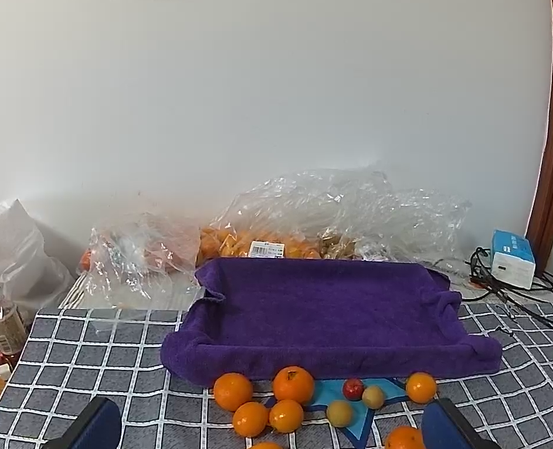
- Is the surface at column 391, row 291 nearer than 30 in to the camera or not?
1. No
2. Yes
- 2
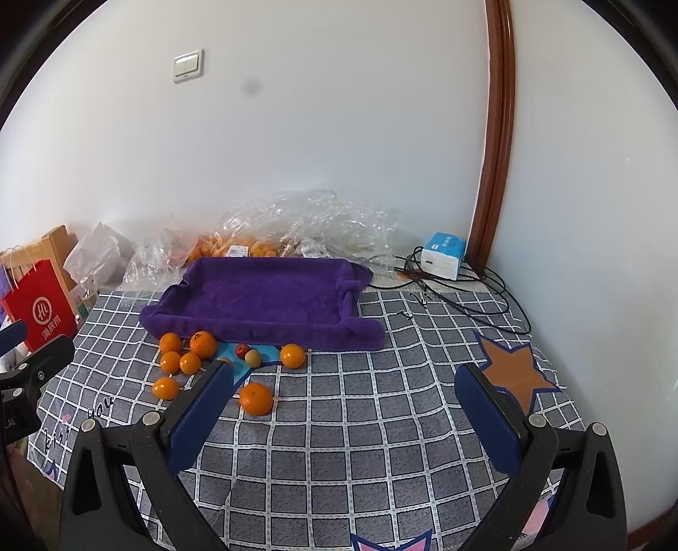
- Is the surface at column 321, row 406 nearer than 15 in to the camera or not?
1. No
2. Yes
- 2
